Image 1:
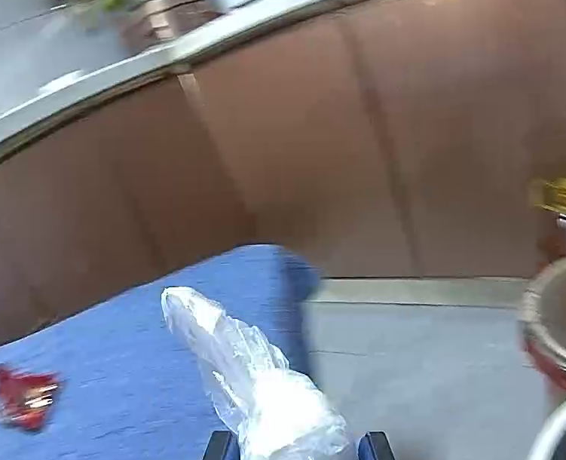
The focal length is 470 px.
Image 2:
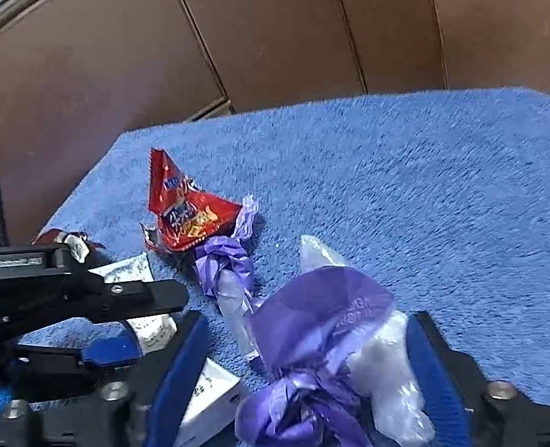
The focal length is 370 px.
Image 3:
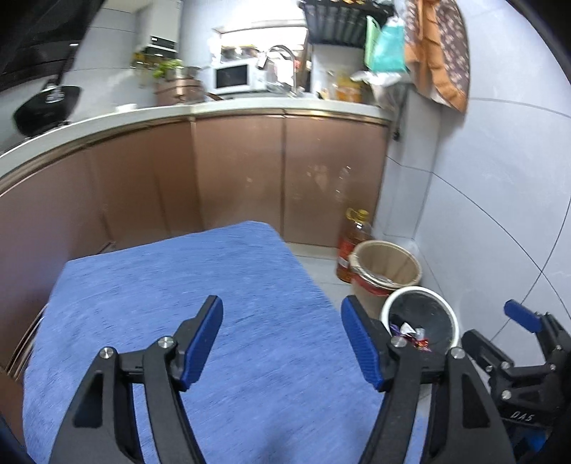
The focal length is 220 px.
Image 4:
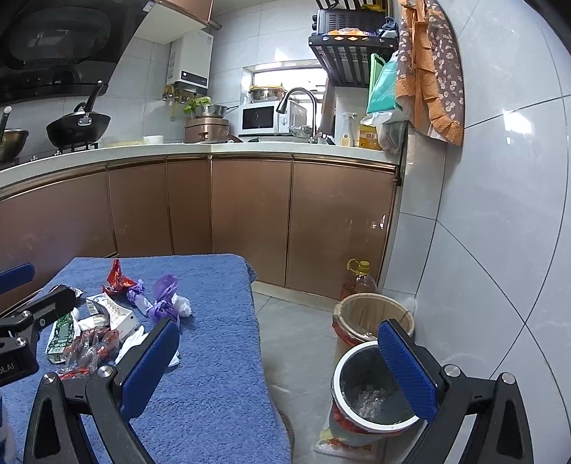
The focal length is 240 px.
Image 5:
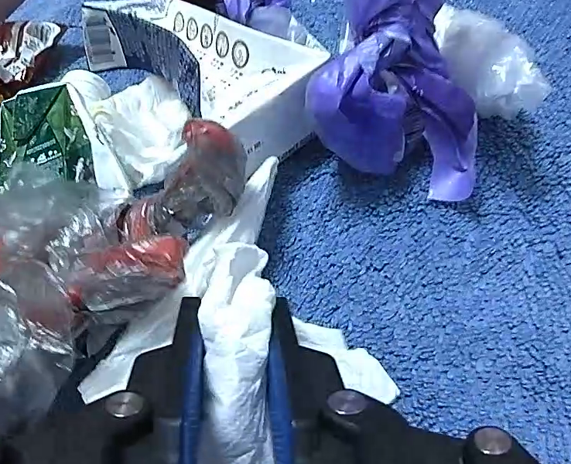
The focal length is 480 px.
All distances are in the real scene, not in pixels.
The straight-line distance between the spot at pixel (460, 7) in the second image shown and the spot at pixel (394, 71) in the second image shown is 24.3 cm.
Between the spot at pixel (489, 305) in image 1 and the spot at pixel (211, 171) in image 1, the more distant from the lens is the spot at pixel (211, 171) in image 1.
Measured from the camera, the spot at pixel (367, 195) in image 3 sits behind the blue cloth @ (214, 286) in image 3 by 58.6 cm.
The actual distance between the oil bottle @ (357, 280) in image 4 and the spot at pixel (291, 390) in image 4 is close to 51.3 cm.
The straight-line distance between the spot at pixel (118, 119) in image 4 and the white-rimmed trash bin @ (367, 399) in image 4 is 177.5 cm.
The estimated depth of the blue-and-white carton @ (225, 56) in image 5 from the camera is 16.3 cm.
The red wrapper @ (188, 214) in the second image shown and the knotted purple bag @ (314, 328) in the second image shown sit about 16.4 cm from each other.
